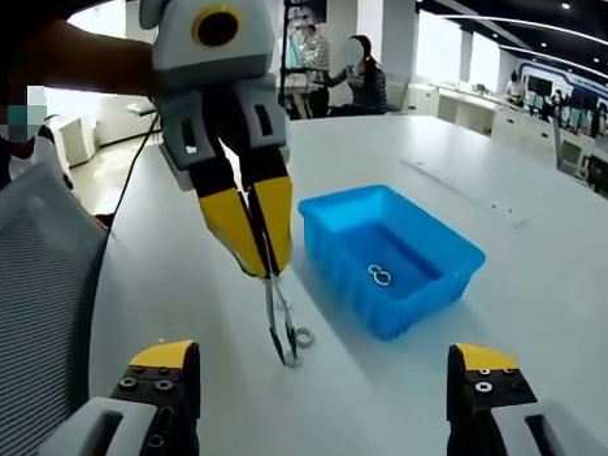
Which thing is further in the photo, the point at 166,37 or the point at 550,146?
the point at 550,146

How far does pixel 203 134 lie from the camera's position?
142 mm

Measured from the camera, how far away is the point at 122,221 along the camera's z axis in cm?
36.4

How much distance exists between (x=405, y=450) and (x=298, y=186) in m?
0.394

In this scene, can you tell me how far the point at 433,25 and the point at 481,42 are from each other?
1290 mm

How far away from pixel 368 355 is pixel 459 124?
3.483m

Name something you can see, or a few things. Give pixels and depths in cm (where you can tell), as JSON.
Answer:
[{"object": "container", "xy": [391, 252], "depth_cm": 30.2}, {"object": "tweezers", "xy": [282, 326]}, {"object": "mesh chair", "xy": [0, 309]}]

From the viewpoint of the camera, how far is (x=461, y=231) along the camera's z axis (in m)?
0.335

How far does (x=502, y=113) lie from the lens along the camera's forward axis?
1.941 m

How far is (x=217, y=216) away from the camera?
5.12 inches

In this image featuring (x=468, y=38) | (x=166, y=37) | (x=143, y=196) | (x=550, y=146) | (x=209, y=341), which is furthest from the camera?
(x=468, y=38)

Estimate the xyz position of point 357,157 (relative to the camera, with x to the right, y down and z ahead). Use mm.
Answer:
(115, -151, 570)

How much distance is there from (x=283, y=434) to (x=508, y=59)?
712.1 cm

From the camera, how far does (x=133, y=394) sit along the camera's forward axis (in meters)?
0.088

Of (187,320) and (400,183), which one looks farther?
(400,183)

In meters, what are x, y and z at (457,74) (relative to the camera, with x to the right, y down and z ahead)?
(3.094, -3.168, 4.345)

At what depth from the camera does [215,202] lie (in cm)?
13.1

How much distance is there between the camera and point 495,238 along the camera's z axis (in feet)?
1.052
